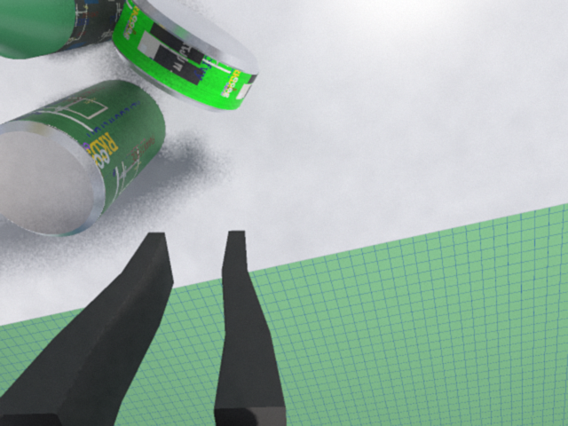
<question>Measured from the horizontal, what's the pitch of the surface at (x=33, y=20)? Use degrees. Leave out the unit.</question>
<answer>66</answer>
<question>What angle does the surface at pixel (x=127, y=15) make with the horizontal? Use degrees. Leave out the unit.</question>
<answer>53</answer>
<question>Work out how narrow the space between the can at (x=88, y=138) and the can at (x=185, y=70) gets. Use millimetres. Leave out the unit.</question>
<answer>32</answer>
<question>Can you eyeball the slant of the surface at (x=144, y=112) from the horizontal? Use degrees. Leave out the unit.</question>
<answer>90</answer>
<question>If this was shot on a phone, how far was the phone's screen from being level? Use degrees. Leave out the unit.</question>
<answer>28</answer>
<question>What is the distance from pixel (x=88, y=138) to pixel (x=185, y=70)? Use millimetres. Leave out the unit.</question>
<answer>62</answer>
